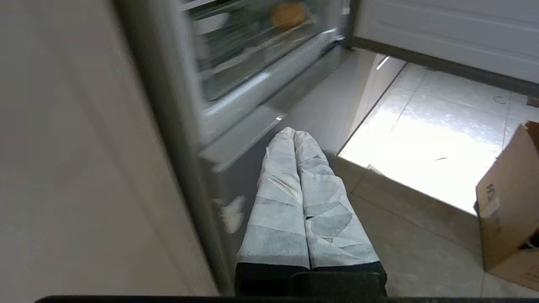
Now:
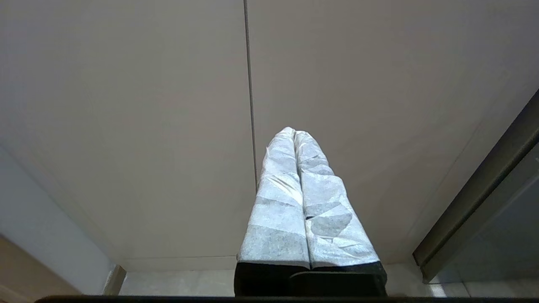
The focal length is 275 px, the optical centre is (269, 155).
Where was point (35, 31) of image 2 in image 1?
out of view
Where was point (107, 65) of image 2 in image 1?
out of view
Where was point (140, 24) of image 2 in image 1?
out of view
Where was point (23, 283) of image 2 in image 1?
out of view
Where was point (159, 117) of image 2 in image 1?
out of view
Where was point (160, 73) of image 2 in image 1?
out of view
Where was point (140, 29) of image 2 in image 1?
out of view
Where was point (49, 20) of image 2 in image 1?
out of view
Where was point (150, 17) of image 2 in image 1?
out of view
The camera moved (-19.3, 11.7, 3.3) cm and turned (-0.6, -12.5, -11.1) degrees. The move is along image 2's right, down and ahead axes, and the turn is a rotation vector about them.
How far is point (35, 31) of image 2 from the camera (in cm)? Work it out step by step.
In image 1: out of view, so can't triangulate
Depth by eye ≈ 40.7 cm
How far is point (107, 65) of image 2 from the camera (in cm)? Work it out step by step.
In image 1: out of view, so can't triangulate
Depth by eye ≈ 44.4 cm
